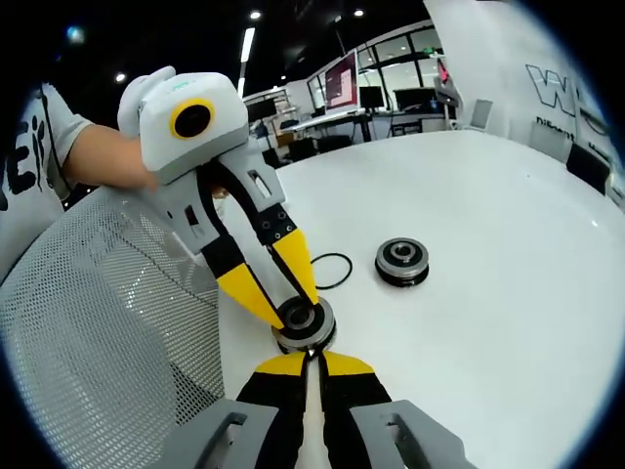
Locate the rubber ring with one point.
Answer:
[349,263]

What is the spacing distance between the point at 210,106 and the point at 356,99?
562 millimetres

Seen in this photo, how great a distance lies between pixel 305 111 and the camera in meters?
3.021

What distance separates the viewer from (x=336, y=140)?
165.7cm

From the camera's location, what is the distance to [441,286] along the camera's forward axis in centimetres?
13.4

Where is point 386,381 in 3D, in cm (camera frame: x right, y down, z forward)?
(4.2, 7.6, 9.8)

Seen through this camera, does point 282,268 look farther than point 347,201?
No

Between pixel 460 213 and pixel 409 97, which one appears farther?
pixel 409 97

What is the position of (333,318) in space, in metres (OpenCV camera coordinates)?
(0.012, 0.043, 0.127)

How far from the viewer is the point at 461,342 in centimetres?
9.8

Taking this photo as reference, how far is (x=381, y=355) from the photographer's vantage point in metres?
0.112

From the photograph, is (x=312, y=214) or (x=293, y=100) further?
(x=293, y=100)

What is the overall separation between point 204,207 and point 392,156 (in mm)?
406

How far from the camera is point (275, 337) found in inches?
4.99

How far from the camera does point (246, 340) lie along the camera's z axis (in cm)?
14.7

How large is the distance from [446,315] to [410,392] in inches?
2.28

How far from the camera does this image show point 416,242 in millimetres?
149

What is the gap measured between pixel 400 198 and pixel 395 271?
14.6cm
